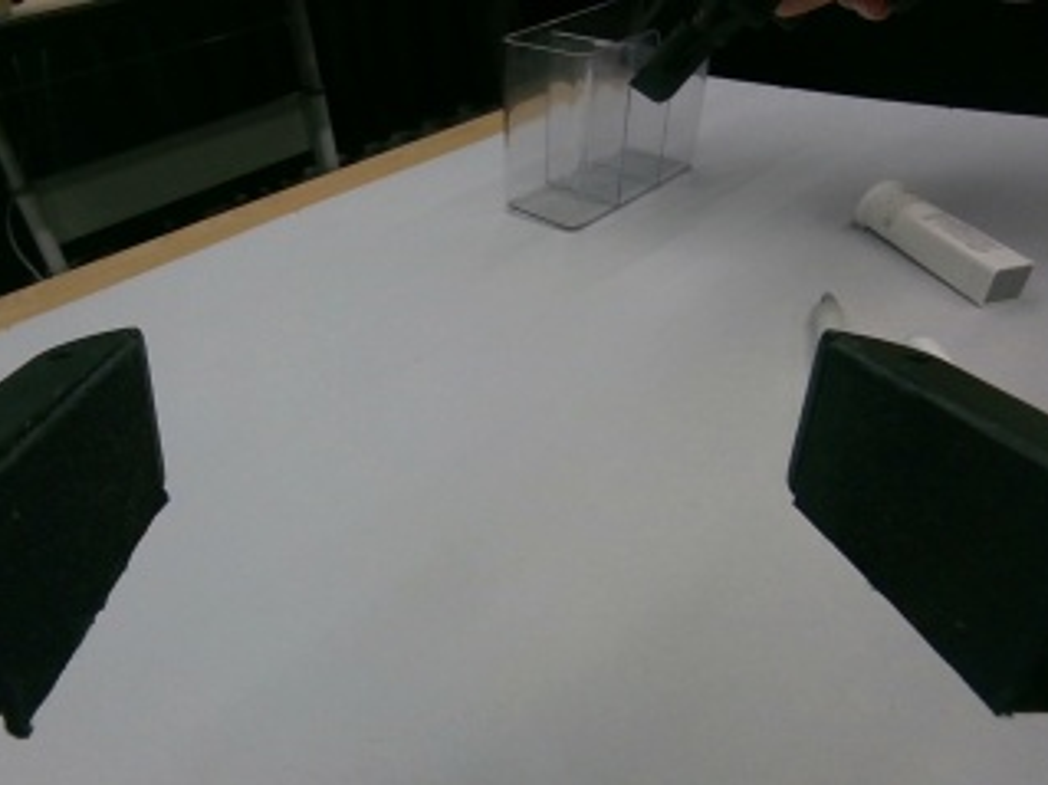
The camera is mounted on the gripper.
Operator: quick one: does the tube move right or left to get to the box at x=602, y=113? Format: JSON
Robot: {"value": "left"}
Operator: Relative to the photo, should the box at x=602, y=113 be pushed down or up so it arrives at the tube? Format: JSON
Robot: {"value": "down"}
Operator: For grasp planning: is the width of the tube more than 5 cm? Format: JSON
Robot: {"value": false}
